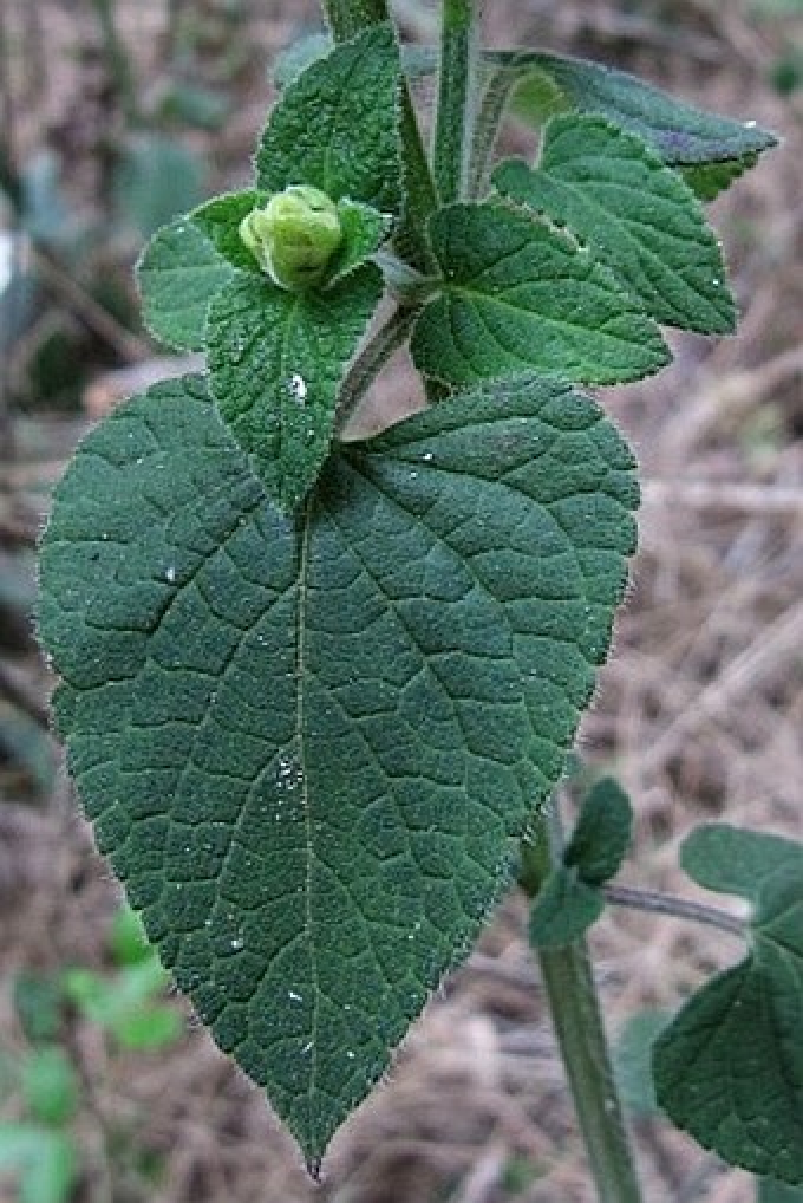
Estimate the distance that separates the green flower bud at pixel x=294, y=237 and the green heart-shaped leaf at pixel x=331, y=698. 5.2 cm
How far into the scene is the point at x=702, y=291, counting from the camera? 34.7 cm
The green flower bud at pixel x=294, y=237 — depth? 32.9 cm
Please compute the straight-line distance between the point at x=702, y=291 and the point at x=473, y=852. 7.6 cm
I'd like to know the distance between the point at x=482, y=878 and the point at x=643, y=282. 7.7 cm
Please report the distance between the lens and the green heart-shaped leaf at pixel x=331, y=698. 32.2 cm
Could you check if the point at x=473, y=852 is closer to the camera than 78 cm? yes
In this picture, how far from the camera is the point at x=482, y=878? 31.5 cm
